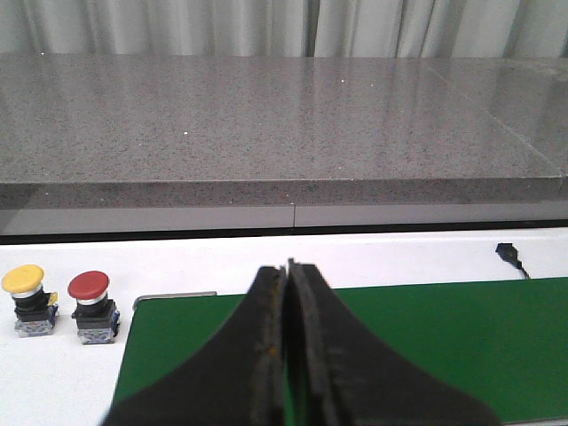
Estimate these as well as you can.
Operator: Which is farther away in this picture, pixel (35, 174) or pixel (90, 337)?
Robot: Pixel (35, 174).
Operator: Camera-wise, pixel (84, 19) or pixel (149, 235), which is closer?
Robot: Pixel (149, 235).
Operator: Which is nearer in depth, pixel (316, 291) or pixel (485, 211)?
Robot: Pixel (316, 291).
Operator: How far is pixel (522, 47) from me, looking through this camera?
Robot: 117.2 centimetres.
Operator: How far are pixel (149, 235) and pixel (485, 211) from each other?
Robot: 49.4 centimetres.
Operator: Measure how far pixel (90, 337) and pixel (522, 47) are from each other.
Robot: 122.4 centimetres.
